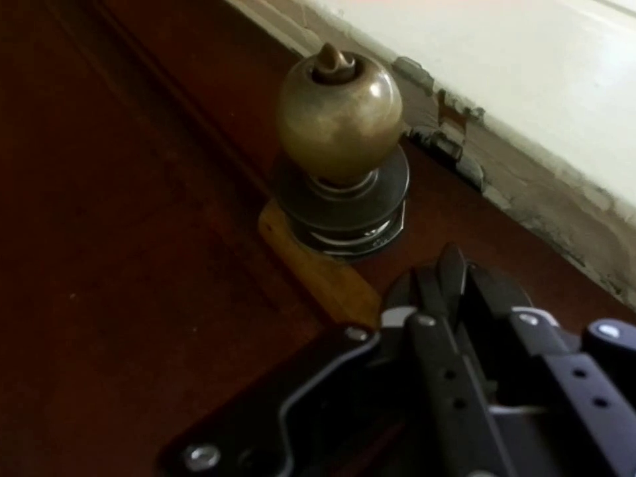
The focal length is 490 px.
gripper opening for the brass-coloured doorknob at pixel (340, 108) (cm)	5.3
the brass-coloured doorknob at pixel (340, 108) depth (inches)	7.7
